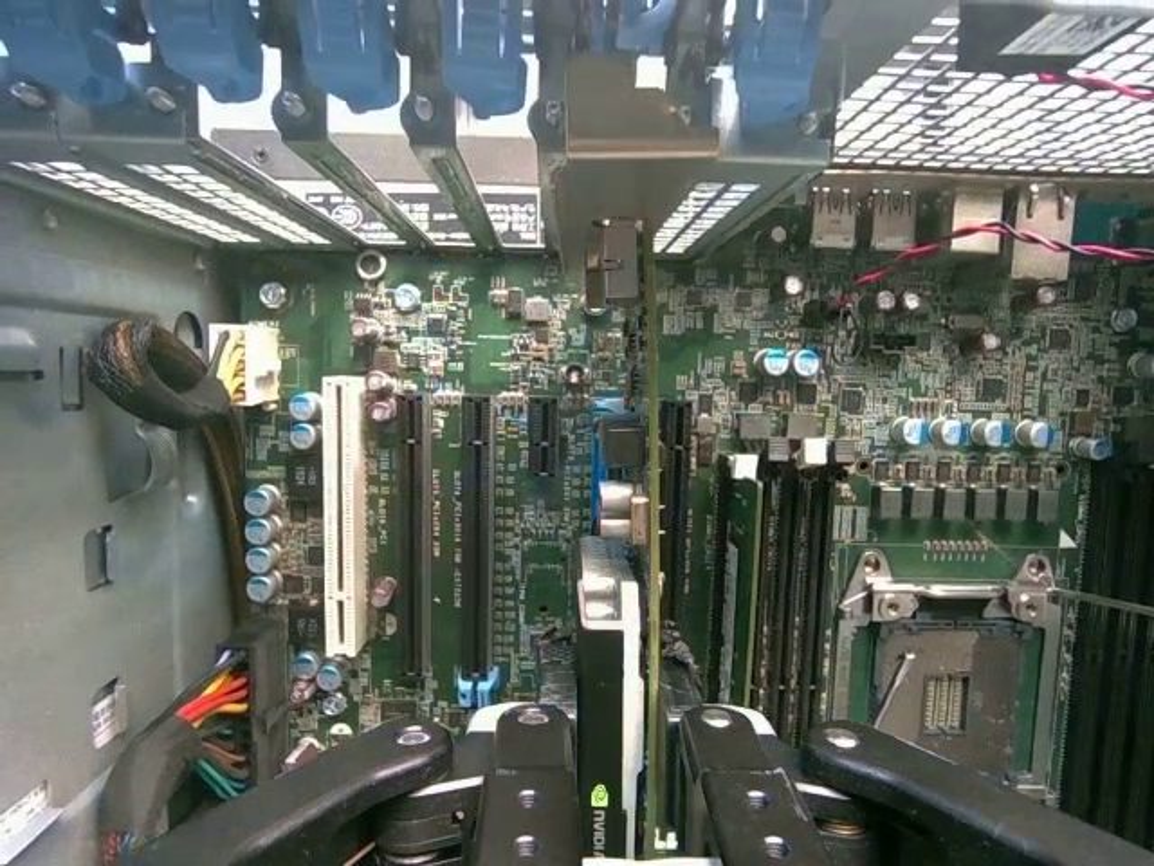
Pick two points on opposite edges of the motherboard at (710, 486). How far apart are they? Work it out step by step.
Actual span ≈ 27.4 cm
Edge pixels: (248, 449), (1085, 516)
Span in the image = √((1085 − 248)² + (516 − 449)²) = 840 px
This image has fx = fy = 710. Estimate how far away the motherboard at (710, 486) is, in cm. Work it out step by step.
Depth = focal length × actual span ÷ span in the image = 710 × 27.4 ÷ 840 = 23.2 cm
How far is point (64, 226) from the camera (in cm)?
15.1
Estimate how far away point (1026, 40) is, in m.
0.086
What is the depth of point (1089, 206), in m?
0.214
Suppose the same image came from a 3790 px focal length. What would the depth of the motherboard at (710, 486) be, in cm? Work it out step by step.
Depth = focal length × actual span ÷ span in the image = 3790 × 27.4 ÷ 840 = 123.6 cm
